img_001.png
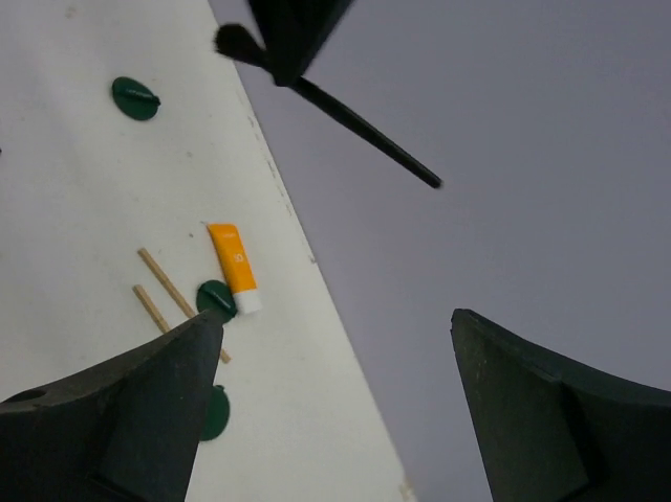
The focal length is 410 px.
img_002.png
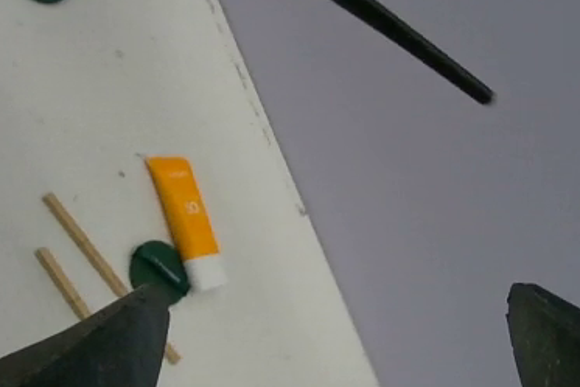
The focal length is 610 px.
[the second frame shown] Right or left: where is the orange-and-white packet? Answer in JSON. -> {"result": "left"}
